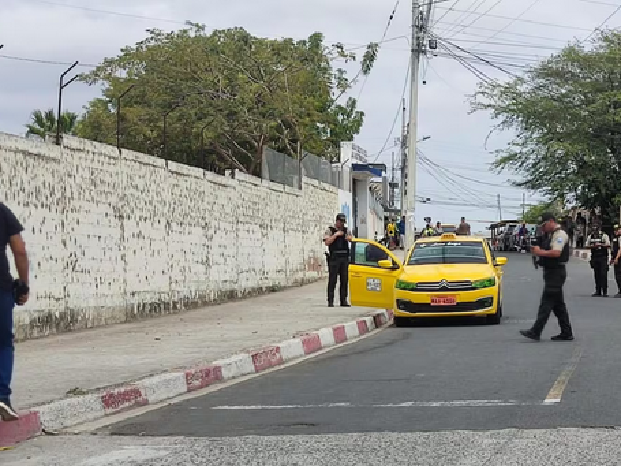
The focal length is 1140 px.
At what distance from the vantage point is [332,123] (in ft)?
153

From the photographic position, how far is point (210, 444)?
761cm

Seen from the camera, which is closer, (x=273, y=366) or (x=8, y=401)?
(x=8, y=401)

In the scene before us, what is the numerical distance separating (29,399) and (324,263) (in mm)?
24798

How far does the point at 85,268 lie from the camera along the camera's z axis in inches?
648

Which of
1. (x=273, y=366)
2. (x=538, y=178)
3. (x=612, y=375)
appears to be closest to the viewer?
(x=612, y=375)

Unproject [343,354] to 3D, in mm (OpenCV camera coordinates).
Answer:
(403, 1493, 14020)

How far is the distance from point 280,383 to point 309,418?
8.39ft

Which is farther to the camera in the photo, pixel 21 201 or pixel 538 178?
pixel 538 178

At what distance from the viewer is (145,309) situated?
62.0 ft

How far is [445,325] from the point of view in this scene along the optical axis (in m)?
18.4

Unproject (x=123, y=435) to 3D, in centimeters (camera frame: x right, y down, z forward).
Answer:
(-135, 146, 834)

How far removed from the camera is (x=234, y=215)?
23847 mm

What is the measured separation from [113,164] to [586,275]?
1912 centimetres

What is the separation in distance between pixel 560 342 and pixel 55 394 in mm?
6772

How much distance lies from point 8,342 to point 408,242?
2719 centimetres

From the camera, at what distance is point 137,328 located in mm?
16847

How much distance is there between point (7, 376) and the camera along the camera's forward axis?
8208mm

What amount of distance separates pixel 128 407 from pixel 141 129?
29998 millimetres

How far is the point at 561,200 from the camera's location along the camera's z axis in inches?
2250

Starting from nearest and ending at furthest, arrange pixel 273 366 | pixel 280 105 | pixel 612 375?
pixel 612 375, pixel 273 366, pixel 280 105

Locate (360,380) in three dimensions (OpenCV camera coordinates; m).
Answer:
(0.48, 1.41, 10.91)
